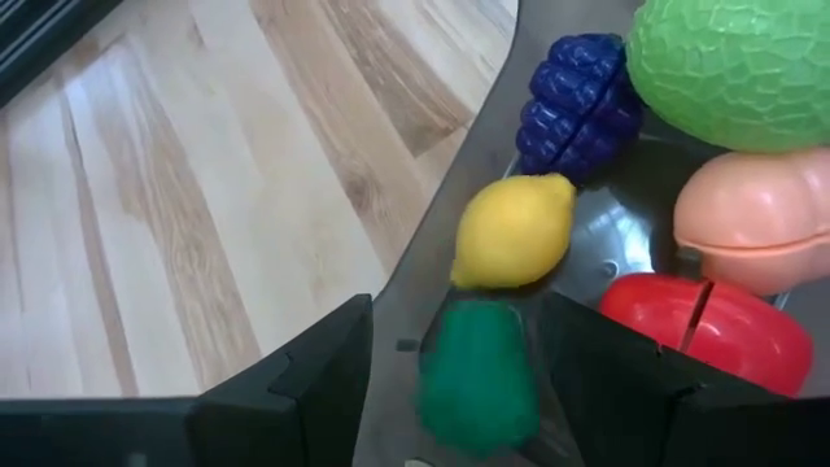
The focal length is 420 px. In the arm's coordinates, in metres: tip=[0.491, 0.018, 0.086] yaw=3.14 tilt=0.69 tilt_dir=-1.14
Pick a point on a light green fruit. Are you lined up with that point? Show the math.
Light green fruit: pixel (730, 56)
Going straight down, the gripper lands at: (492, 318)
Gap right in the picture ≈ 0.079 m
Gap up in the picture ≈ 0.070 m
Picture right, in the arm's axes = (cos(yaw), sin(yaw)) = (cos(3.14), sin(3.14)) = (-1.000, 0.002)
Picture up, in the arm's axes = (-sin(yaw), cos(yaw)) = (-0.002, -1.000)
Move = gap right * picture right + gap up * picture up = 0.079 * (-1.000, 0.002) + 0.070 * (-0.002, -1.000) = (-0.079, -0.070) m
Target = tip + move = (0.491, 0.018) + (-0.079, -0.070) = (0.412, -0.052) m
Distance to move = sqrt((-0.079)^2 + (-0.070)^2) = 0.106 m
Lined up (within 0.02 m)? 0.106 >= 0.02, so no
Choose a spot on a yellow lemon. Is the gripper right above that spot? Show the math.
Yellow lemon: pixel (516, 219)
Going straight down, the gripper lands at: (492, 318)
Gap right in the picture ≈ 0.012 m
Gap up in the picture ≈ 0.037 m
Picture right, in the arm's axes = (cos(yaw), sin(yaw)) = (cos(3.14), sin(3.14)) = (-1.000, 0.002)
Picture up, in the arm's axes = (-sin(yaw), cos(yaw)) = (-0.002, -1.000)
Move = gap right * picture right + gap up * picture up = 0.012 * (-1.000, 0.002) + 0.037 * (-0.002, -1.000) = (-0.012, -0.037) m
Target = tip + move = (0.491, 0.018) + (-0.012, -0.037) = (0.479, -0.019) m
Distance to move = sqrt((-0.012)^2 + (-0.037)^2) = 0.039 m
Lined up (within 0.02 m)? 0.039 >= 0.02, so no
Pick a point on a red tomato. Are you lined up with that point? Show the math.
Red tomato: pixel (750, 341)
Going straight down, the gripper lands at: (492, 318)
Gap right in the picture ≈ 0.077 m
Gap up in the picture ≈ -0.010 m
Picture right, in the arm's axes = (cos(yaw), sin(yaw)) = (cos(3.14), sin(3.14)) = (-1.000, 0.002)
Picture up, in the arm's axes = (-sin(yaw), cos(yaw)) = (-0.002, -1.000)
Move = gap right * picture right + gap up * picture up = 0.077 * (-1.000, 0.002) + (-0.010) * (-0.002, -1.000) = (-0.077, 0.010) m
Target = tip + move = (0.491, 0.018) + (-0.077, 0.010) = (0.414, 0.028) m
Distance to move = sqrt((-0.077)^2 + 0.010^2) = 0.078 m
Lined up (within 0.02 m)? 0.078 >= 0.02, so no
